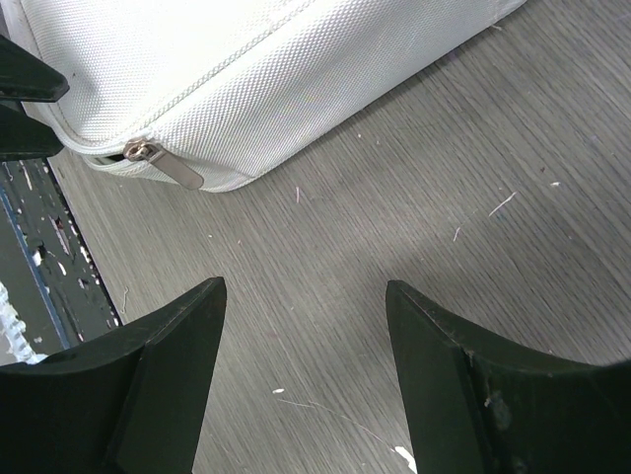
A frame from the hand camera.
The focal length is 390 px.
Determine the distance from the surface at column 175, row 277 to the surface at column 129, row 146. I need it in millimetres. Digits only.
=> 128
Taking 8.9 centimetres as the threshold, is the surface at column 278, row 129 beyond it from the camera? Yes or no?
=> Yes.
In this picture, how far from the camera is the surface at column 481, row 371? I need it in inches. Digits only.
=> 2.7
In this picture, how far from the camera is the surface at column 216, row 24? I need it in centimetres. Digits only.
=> 15.2
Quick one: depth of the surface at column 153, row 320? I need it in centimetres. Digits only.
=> 10.1
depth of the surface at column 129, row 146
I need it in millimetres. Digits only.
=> 170
